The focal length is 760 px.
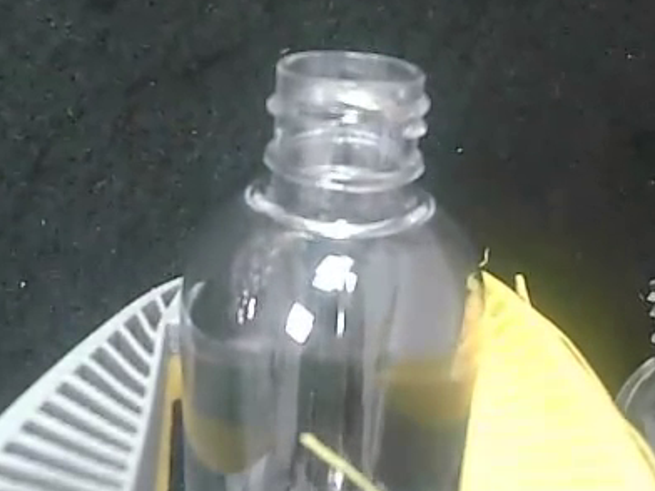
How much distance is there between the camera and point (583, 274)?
0.163m

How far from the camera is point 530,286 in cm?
16.1

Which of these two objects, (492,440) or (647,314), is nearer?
(492,440)

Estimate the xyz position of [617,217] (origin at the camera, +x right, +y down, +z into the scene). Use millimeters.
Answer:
(62, -6, 164)

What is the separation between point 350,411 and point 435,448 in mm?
13

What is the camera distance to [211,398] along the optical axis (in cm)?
10.6

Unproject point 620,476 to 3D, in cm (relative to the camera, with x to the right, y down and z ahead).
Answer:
(3.4, 2.6, 9.0)

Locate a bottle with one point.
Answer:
[340,289]

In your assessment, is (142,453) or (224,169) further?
(224,169)

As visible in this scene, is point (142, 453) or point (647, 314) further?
point (647, 314)

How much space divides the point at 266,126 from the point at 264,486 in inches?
3.07

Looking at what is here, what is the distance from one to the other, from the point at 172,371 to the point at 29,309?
5.5 centimetres

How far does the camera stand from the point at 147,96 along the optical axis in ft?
0.506

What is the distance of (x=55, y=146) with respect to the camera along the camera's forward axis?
151 millimetres

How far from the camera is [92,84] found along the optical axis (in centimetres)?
15.3

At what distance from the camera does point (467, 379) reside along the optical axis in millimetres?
106

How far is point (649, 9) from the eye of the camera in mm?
168

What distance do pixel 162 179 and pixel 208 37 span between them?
31 mm
